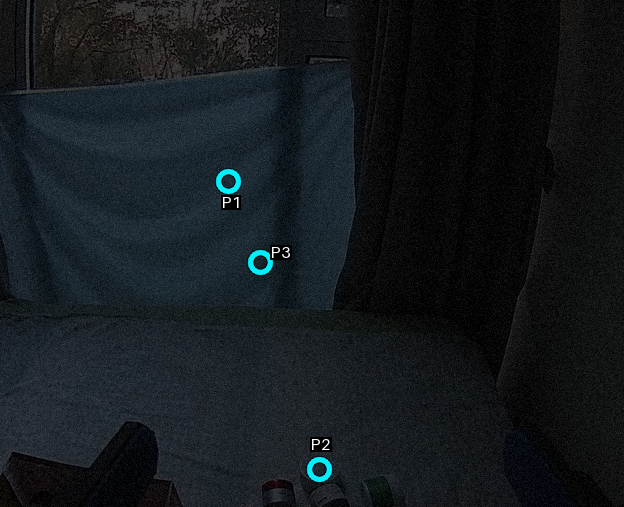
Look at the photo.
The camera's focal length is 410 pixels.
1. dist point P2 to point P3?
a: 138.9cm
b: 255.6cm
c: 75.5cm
c
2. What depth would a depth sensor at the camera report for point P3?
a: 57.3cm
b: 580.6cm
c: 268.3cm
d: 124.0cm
d
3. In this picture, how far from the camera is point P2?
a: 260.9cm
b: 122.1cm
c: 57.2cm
c
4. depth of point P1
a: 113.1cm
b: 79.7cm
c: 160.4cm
a
